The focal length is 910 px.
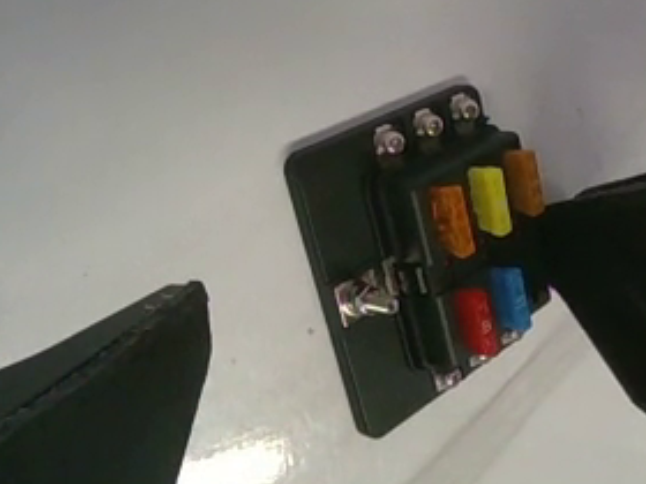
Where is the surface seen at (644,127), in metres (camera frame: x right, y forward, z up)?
(0.120, 0.323, 0.042)

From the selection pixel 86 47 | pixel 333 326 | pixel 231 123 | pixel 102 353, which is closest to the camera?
pixel 102 353

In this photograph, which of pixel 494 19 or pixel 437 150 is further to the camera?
pixel 494 19

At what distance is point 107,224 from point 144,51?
0.127 ft

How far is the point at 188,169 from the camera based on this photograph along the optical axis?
215 mm

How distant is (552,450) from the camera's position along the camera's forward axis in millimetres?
310

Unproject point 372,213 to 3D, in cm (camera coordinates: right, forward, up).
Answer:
(1.3, 24.0, 0.8)

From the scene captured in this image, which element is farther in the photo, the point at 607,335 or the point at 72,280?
the point at 607,335

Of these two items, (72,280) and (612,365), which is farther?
(612,365)

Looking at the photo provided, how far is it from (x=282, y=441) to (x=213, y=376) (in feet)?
0.095

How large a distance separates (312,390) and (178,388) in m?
0.104

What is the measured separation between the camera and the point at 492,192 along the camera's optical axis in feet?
0.774

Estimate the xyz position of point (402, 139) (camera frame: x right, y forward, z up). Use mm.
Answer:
(21, 240, 27)

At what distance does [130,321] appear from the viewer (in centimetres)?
13.0

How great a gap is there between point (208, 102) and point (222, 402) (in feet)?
0.238

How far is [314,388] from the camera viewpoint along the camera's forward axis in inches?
9.62

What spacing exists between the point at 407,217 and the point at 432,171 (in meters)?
0.014

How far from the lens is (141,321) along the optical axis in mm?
130

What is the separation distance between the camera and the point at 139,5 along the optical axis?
7.97 inches

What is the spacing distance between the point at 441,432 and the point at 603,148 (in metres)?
0.115

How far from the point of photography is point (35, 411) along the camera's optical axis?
0.324 ft

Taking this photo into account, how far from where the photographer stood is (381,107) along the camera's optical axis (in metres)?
0.246

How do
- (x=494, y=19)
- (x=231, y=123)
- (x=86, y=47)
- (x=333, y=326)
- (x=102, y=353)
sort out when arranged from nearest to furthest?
(x=102, y=353), (x=86, y=47), (x=231, y=123), (x=333, y=326), (x=494, y=19)
